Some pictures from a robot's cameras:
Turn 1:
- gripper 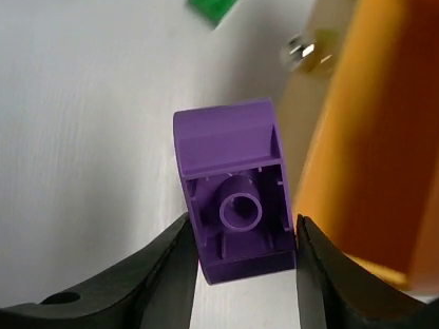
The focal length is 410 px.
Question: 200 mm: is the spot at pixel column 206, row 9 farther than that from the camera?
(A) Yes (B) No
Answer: (A) Yes

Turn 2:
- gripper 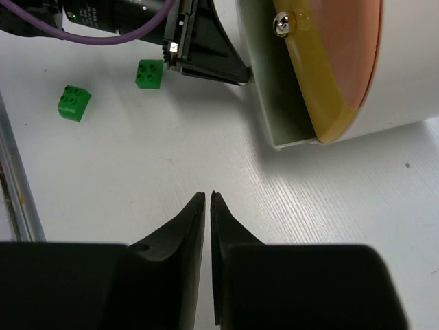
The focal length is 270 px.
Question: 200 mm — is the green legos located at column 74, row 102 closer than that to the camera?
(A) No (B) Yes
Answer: (A) No

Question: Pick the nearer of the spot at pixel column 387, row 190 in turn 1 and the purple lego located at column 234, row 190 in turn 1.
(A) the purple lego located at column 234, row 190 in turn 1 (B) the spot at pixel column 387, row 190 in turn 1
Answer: (A) the purple lego located at column 234, row 190 in turn 1

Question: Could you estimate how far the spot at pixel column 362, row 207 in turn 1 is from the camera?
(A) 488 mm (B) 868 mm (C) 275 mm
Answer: (C) 275 mm

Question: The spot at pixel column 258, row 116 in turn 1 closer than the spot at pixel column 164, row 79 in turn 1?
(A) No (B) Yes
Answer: (B) Yes

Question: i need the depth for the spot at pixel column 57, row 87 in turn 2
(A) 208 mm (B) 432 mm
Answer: (B) 432 mm

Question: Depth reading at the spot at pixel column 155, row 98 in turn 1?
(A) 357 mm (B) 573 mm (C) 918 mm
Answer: (A) 357 mm

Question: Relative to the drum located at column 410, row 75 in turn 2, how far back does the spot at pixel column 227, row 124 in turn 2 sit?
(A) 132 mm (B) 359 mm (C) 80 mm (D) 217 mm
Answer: (D) 217 mm

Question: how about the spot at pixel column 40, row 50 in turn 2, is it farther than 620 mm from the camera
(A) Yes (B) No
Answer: (B) No

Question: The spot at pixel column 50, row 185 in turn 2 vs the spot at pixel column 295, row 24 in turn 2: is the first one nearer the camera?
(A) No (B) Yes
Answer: (A) No

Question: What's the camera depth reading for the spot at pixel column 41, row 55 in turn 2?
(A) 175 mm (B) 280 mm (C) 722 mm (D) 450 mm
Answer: (D) 450 mm

